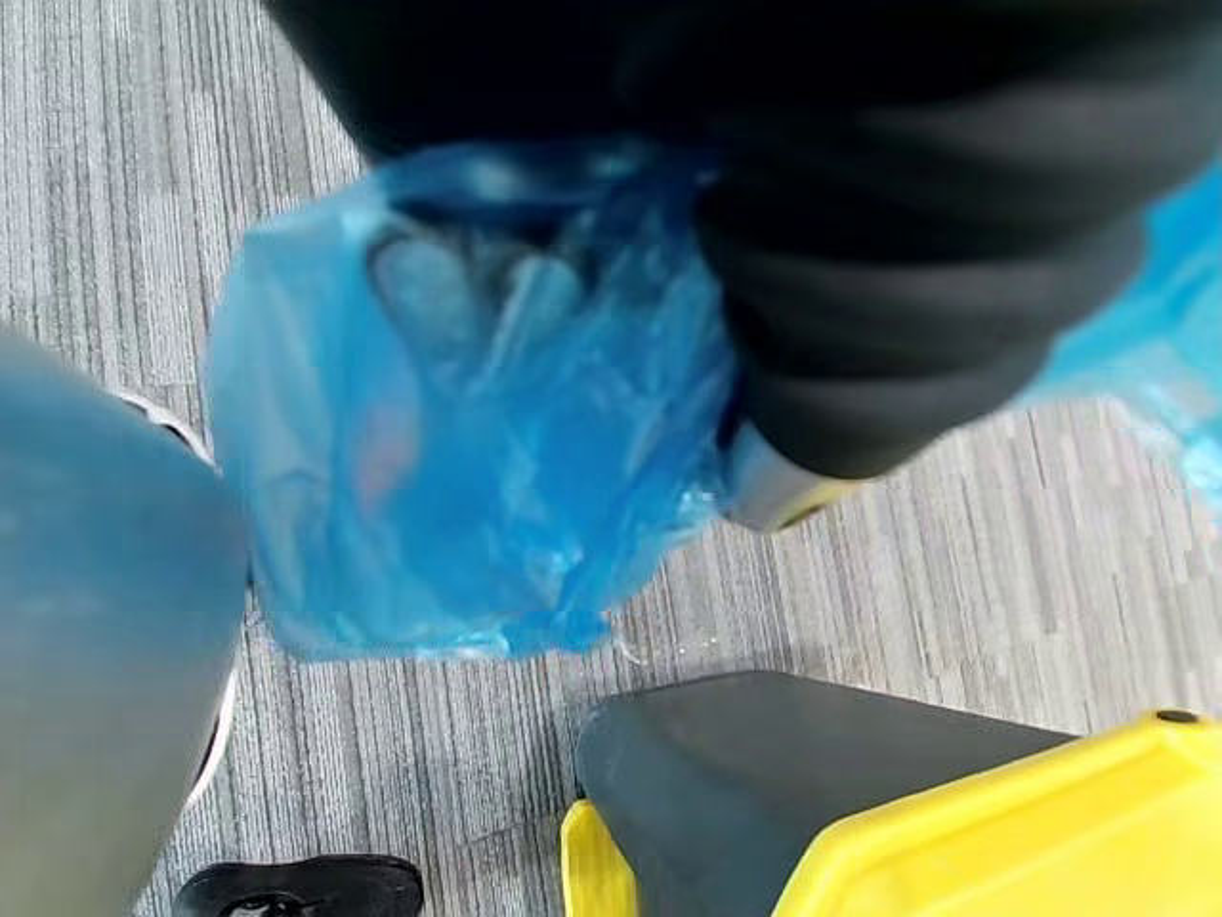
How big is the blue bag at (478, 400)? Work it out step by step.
Physical size ≈ 7.5 cm
Edges: (213, 411), (728, 391)
Apparent size = √((728 - 213)² + (411 - 391)²) = 515 px
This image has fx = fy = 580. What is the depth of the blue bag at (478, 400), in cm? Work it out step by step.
Depth = focal length × physical size / apparent size = 580 × 7.5 / 515 = 8.4 cm
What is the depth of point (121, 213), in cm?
49.6
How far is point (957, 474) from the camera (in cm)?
85.0
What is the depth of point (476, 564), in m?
0.088
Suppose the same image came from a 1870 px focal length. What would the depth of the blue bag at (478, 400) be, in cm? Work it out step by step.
Depth = focal length × physical size / apparent size = 1870 × 7.5 / 515 = 27.2 cm
